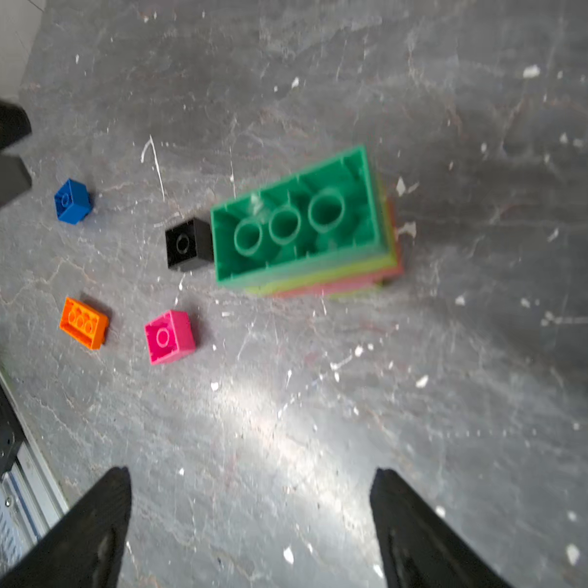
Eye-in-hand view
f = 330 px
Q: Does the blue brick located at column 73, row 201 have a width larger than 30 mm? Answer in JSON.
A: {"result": true}
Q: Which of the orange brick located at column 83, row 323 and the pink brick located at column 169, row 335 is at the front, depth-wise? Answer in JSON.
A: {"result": "pink brick"}
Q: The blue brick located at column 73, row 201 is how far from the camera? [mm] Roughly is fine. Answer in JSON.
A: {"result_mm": 342}
